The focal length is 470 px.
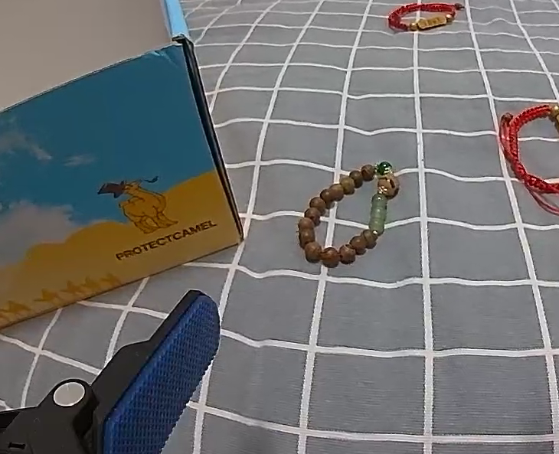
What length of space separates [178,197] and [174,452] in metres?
0.113

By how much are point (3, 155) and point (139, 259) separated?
89mm

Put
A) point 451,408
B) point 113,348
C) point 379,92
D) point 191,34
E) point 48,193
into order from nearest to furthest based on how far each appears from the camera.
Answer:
1. point 451,408
2. point 48,193
3. point 113,348
4. point 379,92
5. point 191,34

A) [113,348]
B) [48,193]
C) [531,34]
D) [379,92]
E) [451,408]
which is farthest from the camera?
[531,34]

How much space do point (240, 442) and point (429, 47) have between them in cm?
31.7

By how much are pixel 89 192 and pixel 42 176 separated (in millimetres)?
23

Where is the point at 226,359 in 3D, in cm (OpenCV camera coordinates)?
(-2.6, 5.9, 20.5)

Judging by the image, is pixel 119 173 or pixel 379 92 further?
pixel 379 92

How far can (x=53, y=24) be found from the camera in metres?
0.336

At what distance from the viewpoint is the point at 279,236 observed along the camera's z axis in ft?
0.803

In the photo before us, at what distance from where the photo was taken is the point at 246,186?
276 millimetres

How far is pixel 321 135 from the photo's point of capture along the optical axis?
287 mm

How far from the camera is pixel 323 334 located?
20.2 centimetres

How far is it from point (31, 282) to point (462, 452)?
0.211m

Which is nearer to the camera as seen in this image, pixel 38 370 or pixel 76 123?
pixel 76 123

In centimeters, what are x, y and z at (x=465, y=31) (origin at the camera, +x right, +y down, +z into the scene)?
(15.7, -17.1, 36.1)

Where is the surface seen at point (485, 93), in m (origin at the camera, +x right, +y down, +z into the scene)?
(0.138, -0.091, 0.288)

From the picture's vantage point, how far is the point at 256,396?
0.627 ft

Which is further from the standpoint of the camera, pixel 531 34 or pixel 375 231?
pixel 531 34

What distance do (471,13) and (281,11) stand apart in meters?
0.189

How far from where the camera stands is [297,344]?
202 mm

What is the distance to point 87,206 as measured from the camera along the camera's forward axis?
199 millimetres

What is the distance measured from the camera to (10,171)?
172mm
